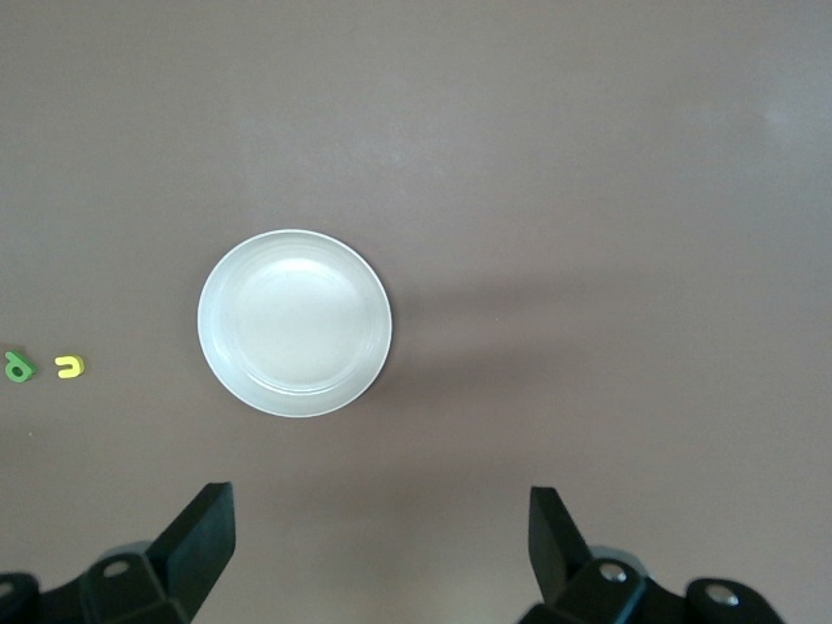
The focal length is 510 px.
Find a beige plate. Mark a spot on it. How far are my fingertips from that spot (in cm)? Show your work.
Where the fingertips would meet: at (386, 497), depth ≈ 16.4 cm
Beige plate: at (294, 321), depth ≈ 53.7 cm
Forward = object depth - fingertip depth = 53.7 - 16.4 = 37.3 cm
Right of the fingertips ≈ -12.2 cm
Down from the fingertips ≈ -5.2 cm
Total distance = √(forward² + right² + down²) = √(37.3² + (-12.2)² + (-5.2)²) = 39.6 cm
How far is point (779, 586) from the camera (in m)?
0.597
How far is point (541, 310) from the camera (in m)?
0.540
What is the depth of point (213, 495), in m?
0.137
